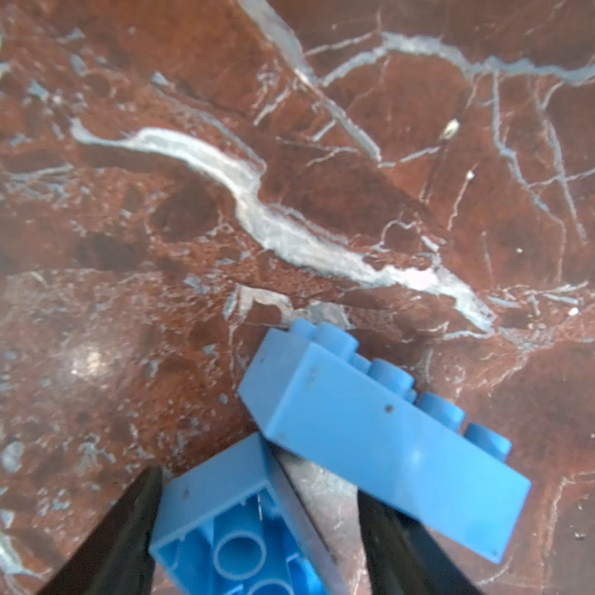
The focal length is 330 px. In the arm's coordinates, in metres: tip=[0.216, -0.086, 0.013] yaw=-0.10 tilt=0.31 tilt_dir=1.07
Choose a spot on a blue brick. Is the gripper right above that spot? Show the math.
Blue brick: at (227, 541)
Spot straight below the gripper: (255, 489)
Error right in the image ≈ -0.009 m
Error up in the image ≈ -0.005 m
Image right, in the arm's axes = (cos(yaw), sin(yaw)) = (cos(-0.10), sin(-0.10)) = (0.995, -0.100)
Image up, in the arm's axes = (-sin(yaw), cos(yaw)) = (0.100, 0.995)
Move = error right × image right + error up × image up = -0.009 × (0.995, -0.100) + (-0.005) × (0.100, 0.995) = (-0.009, -0.004) m
Target = tip + move = (0.216, -0.086) + (-0.009, -0.004) = (0.207, -0.090) m
Distance to move = √((-0.009)² + (-0.004)²) = 0.010 m
Lined up (within 0.02 m)? 0.010 < 0.02, so yes
